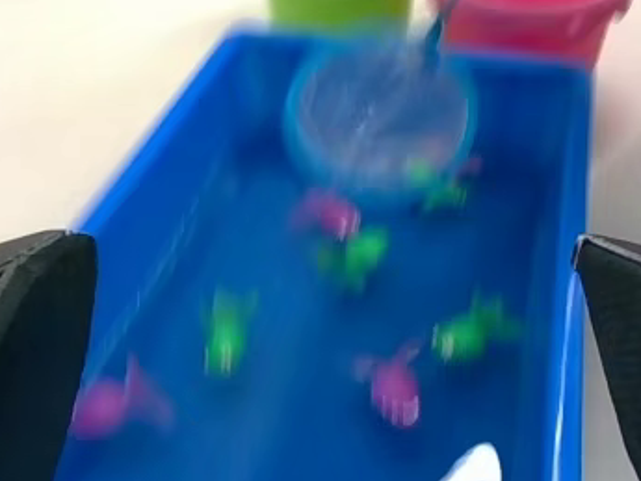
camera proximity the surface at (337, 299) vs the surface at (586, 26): surface at (337, 299)
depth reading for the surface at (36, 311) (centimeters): 7.5
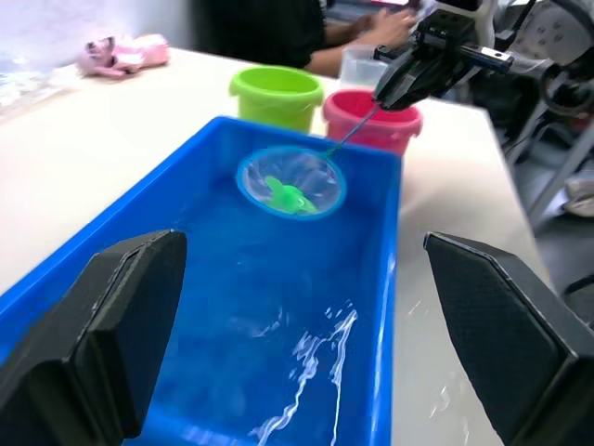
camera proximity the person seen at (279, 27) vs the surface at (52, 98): surface at (52, 98)
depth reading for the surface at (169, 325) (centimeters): 8.7
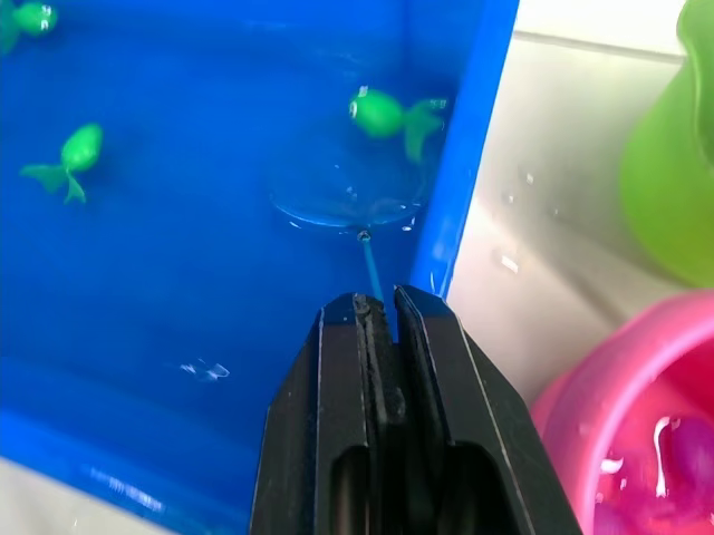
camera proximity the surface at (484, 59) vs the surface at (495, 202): surface at (484, 59)
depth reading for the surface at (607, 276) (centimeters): 18.8
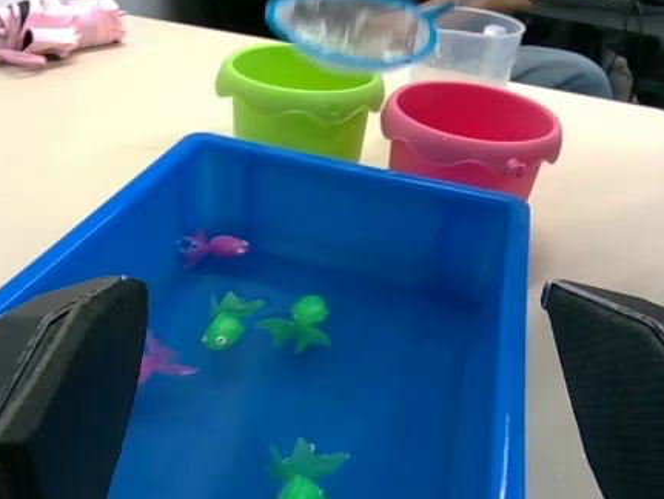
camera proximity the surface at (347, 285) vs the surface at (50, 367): surface at (50, 367)
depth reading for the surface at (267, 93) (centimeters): 38.6
